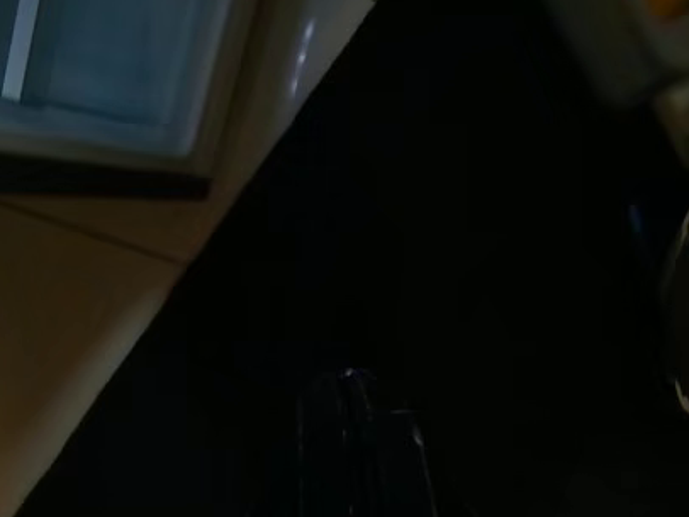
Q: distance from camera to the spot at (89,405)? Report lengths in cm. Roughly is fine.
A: 68 cm.
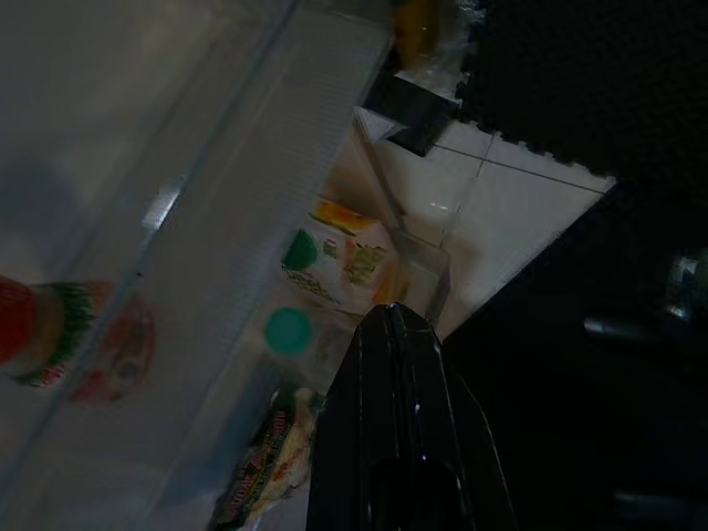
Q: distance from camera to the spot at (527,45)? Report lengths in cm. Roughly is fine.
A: 71 cm.
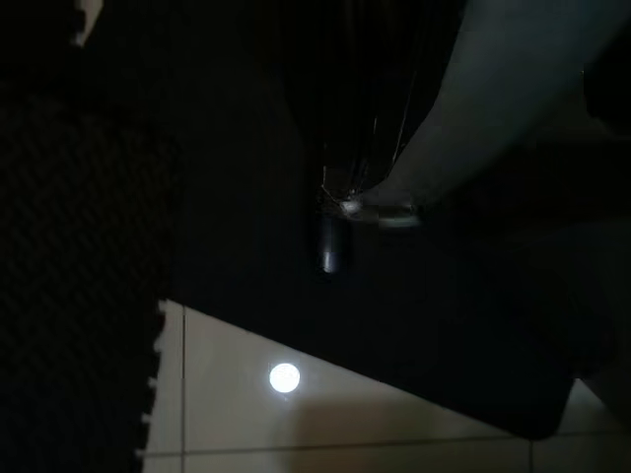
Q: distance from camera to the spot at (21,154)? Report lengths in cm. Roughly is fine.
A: 37 cm.
